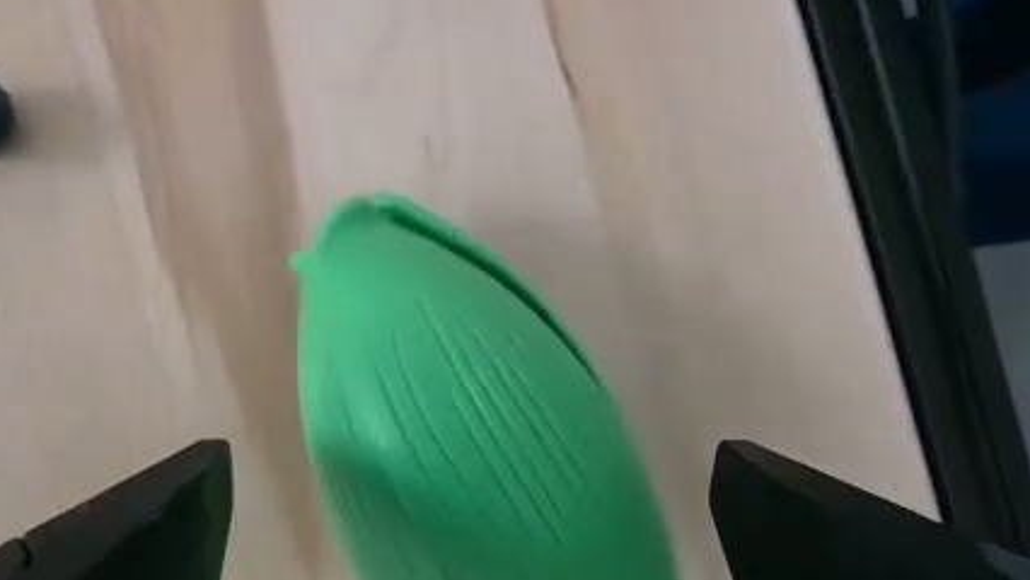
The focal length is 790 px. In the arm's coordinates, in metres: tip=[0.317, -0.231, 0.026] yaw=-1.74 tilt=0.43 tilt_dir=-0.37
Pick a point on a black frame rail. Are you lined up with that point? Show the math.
Black frame rail: at (898, 194)
Where the gripper would land: (490, 481)
Offset right in the picture: about 0.095 m
Offset up in the picture: about 0.055 m
Picture right, in the arm's axes = (cos(yaw), sin(yaw)) = (cos(-1.74), sin(-1.74)) = (-0.168, -0.986)
Picture up, in the arm's axes = (-sin(yaw), cos(yaw)) = (0.986, -0.168)
Move = offset right * picture right + offset up * picture up = 0.095 * (-0.168, -0.986) + 0.055 * (0.986, -0.168) = (0.038, -0.103) m
Goal = tip + move = (0.317, -0.231) + (0.038, -0.103) = (0.355, -0.334) m
Distance to move = sqrt(0.038^2 + (-0.103)^2) = 0.110 m
Lined up (within 0.02 m)? 0.110 >= 0.02, so no
